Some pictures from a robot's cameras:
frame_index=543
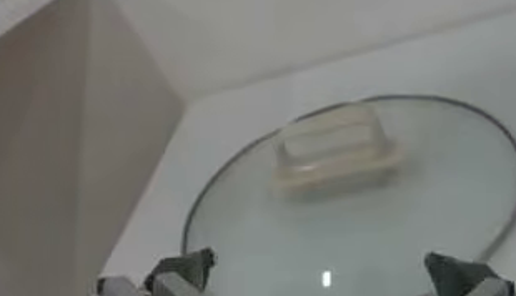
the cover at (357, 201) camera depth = 43.5cm
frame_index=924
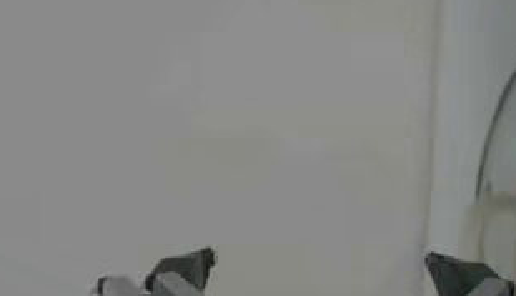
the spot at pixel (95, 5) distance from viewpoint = 53.9cm
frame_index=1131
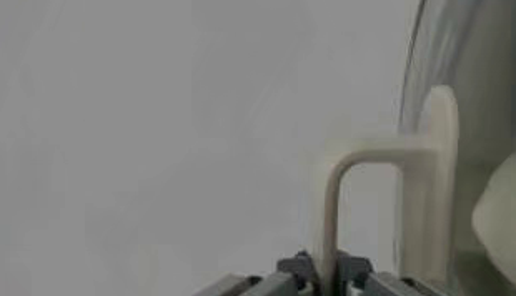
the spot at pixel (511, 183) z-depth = 24.6cm
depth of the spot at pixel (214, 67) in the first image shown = 71.4cm
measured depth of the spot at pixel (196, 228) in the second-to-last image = 58.3cm
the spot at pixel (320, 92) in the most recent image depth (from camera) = 45.7cm
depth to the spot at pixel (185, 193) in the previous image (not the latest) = 57.7cm
